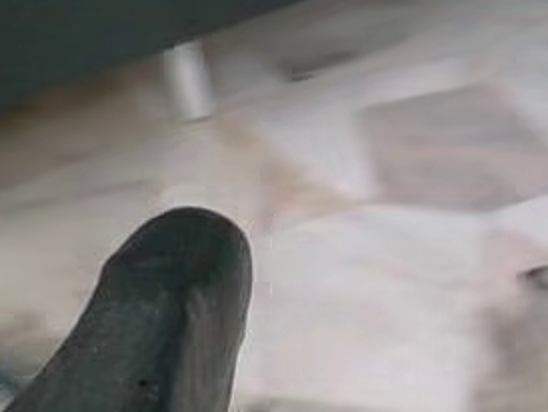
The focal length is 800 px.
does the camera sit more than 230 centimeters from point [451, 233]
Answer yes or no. No.
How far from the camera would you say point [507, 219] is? 105.1 centimeters.
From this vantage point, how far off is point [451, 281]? 99.5 centimeters.
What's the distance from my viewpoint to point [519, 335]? 93.3 centimeters.
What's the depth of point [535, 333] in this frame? 93.2 centimeters.
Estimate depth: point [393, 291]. 99.8 centimeters.
